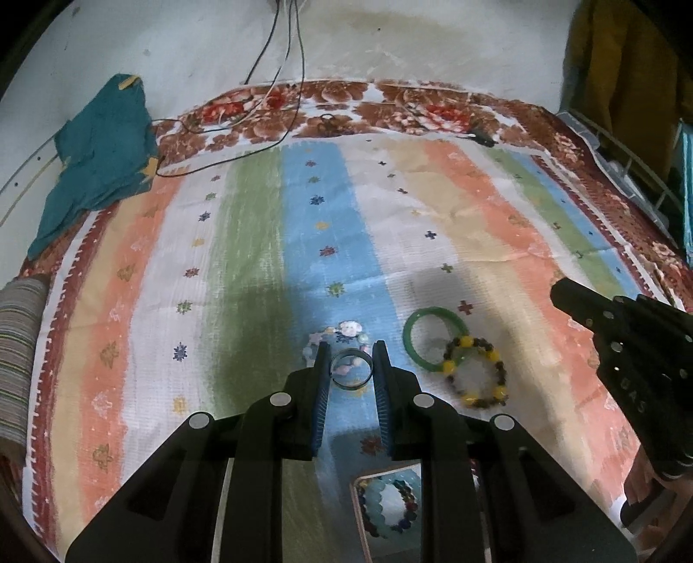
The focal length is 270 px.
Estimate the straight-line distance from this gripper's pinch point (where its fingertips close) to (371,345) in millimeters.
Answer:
139

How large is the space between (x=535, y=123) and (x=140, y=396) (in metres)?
1.269

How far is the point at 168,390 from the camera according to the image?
0.215 metres

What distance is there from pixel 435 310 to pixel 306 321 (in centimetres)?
14.2

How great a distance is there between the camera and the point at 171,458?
4.7 centimetres

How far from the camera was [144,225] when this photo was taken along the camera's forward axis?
1.193ft

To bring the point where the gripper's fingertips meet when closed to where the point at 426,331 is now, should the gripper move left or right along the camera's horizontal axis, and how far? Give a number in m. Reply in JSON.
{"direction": "right", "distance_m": 0.081}

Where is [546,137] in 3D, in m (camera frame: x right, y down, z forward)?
(0.714, -0.541, 0.664)

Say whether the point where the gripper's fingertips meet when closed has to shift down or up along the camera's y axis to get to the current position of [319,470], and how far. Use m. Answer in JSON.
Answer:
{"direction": "down", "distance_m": 0.124}

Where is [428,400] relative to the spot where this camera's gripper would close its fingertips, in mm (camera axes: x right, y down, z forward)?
(25, 2, -54)

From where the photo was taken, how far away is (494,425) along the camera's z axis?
6.2cm

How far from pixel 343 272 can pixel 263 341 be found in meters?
0.123

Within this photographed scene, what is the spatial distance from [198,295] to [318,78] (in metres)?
0.761

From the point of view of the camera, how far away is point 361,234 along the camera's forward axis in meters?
0.356

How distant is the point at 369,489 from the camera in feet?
0.576

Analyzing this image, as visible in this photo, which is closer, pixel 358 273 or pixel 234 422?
pixel 234 422

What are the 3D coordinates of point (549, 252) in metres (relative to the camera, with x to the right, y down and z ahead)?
(0.335, -0.057, 0.357)

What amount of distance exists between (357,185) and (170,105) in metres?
0.755

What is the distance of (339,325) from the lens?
0.911 ft

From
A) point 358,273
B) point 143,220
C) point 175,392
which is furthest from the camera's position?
point 143,220

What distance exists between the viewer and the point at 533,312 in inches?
11.32

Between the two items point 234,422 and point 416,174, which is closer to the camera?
point 234,422

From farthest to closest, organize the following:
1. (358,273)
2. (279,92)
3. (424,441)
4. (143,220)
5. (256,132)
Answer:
1. (279,92)
2. (256,132)
3. (143,220)
4. (358,273)
5. (424,441)

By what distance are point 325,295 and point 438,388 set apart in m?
0.159

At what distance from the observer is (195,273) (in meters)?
0.307

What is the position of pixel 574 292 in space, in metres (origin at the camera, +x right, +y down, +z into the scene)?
(0.135, 0.004, 0.119)
